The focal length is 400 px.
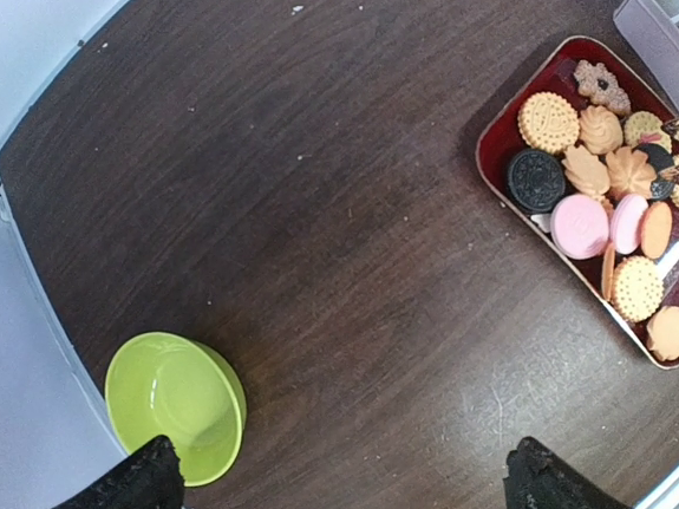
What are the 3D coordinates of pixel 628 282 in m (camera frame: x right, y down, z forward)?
(0.210, 0.020, 0.236)

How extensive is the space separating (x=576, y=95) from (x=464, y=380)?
237mm

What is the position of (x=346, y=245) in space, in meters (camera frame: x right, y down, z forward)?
(0.005, -0.007, 0.283)

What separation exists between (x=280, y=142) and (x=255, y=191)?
4.3 cm

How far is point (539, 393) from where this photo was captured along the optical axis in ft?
0.837

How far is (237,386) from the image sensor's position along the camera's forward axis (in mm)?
256

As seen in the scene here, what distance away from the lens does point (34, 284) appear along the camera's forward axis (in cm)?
34.1

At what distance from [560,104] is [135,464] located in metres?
0.318

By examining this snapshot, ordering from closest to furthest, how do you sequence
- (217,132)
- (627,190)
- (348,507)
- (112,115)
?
(627,190) < (348,507) < (217,132) < (112,115)

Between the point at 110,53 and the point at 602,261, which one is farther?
the point at 110,53

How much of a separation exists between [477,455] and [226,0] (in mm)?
446

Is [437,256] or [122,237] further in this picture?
[122,237]

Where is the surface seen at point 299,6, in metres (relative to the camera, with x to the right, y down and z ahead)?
(-0.035, -0.218, 0.302)

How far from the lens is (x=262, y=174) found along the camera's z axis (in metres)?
0.296

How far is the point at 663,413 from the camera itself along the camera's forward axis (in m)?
0.235

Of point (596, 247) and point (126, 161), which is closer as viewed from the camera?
point (596, 247)

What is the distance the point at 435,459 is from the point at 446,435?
2.2 centimetres

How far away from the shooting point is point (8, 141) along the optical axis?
0.352 m

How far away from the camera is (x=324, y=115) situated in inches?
11.48

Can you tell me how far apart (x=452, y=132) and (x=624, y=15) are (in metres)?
0.203

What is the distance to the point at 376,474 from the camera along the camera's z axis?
0.881 feet

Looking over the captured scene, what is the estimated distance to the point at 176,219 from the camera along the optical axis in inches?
11.99

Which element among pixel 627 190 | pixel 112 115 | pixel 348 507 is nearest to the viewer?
pixel 627 190
